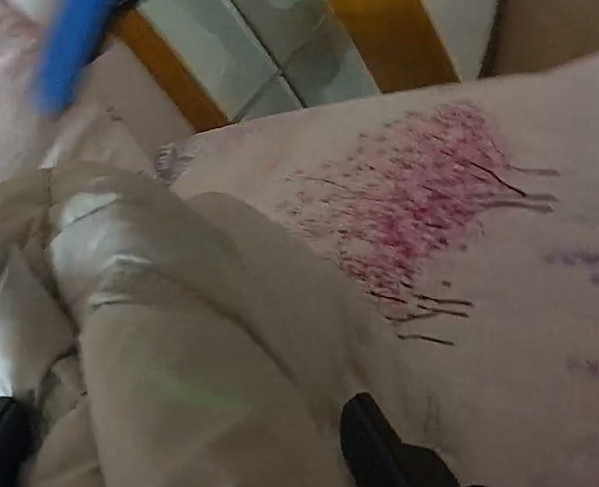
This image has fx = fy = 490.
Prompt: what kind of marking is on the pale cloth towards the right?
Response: it has a cluster of pink and reddish specks with some dark thin lines, a bit like a blossoming tree.

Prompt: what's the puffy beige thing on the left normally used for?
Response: it looks like a padded jacket, which is worn to keep warm.

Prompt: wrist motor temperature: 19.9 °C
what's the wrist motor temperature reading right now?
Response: 19.9 °C

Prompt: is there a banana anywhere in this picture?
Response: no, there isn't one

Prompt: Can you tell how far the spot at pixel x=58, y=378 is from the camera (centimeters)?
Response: 9.3 centimeters.

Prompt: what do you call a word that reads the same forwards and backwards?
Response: it's called a palindrome, like 'level'.

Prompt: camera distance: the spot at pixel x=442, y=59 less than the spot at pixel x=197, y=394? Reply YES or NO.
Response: NO.

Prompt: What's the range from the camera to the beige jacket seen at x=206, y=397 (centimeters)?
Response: 8.2 centimeters.

